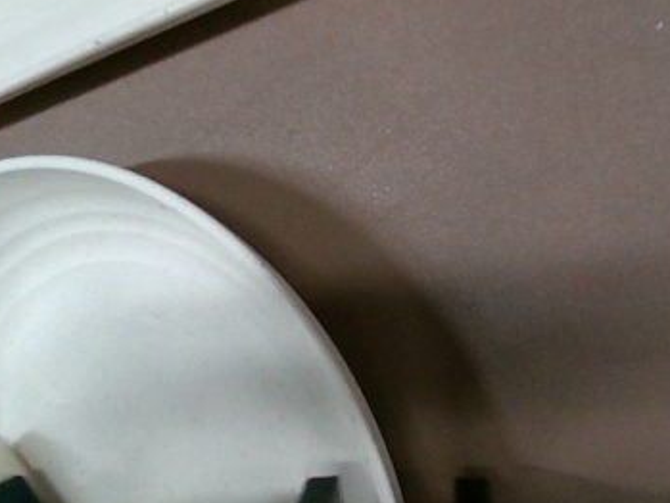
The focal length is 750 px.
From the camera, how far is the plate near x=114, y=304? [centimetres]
19.7 centimetres

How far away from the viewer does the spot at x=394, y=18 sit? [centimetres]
16.2 centimetres

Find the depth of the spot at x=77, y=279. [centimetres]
20.2 centimetres

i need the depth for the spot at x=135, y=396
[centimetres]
19.7 centimetres

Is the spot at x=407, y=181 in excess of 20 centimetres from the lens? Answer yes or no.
no

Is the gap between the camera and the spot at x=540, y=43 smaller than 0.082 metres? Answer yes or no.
no

